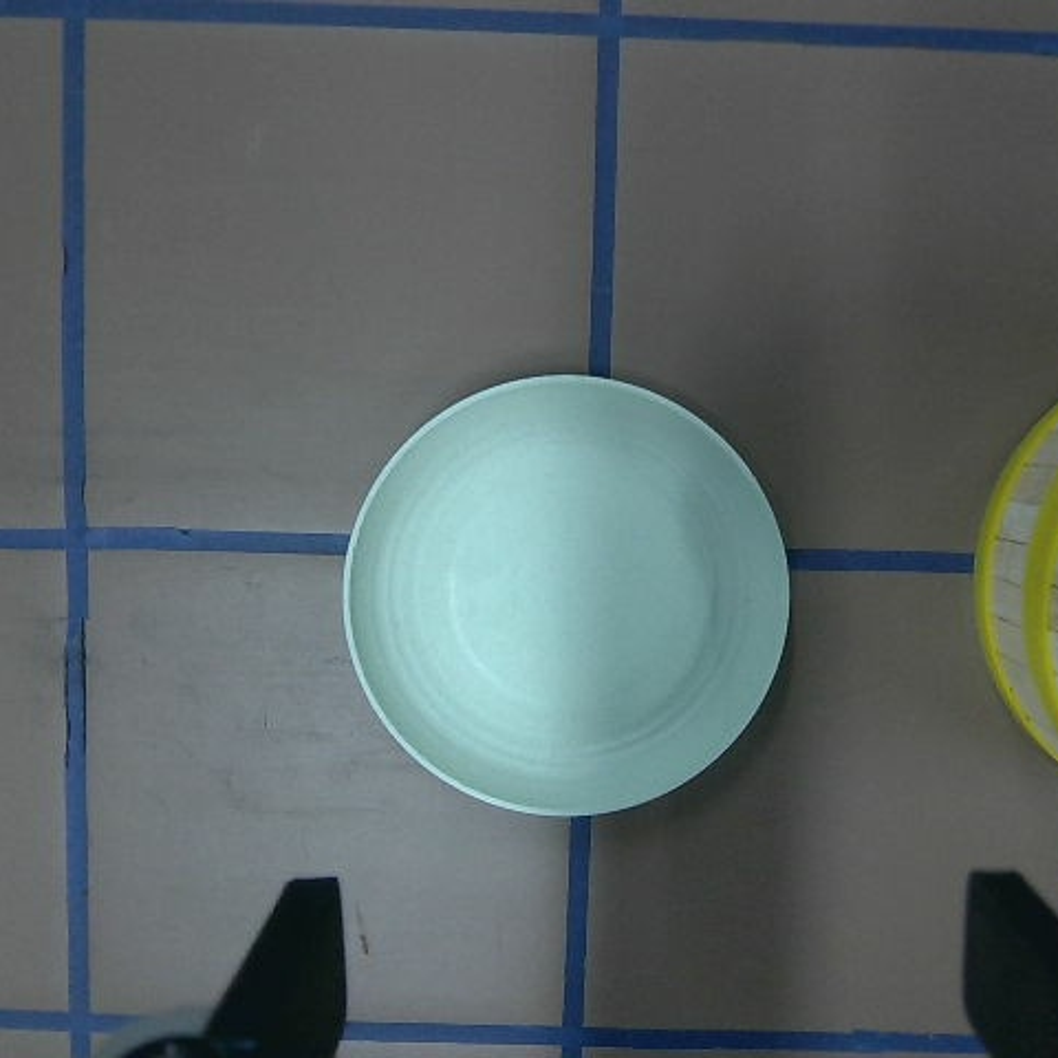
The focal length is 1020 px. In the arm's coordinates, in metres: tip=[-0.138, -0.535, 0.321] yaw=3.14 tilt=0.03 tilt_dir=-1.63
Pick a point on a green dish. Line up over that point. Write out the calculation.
Green dish: at (565, 596)
Going straight down, the gripper lands at: (593, 602)
Offset right in the image ≈ -0.014 m
Offset up in the image ≈ 0.003 m
Image right, in the arm's axes = (cos(yaw), sin(yaw)) = (cos(3.14), sin(3.14)) = (-1.000, 0.002)
Image up, in the arm's axes = (-sin(yaw), cos(yaw)) = (-0.002, -1.000)
Move = offset right · image right + offset up · image up = -0.014 · (-1.000, 0.002) + 0.003 · (-0.002, -1.000) = (0.014, -0.003) m
Target = tip + move = (-0.138, -0.535) + (0.014, -0.003) = (-0.124, -0.538) m
Distance to move = √(0.014² + (-0.003)²) = 0.014 m
Lined up before the move (within 0.02 m)? 0.014 < 0.02, so yes
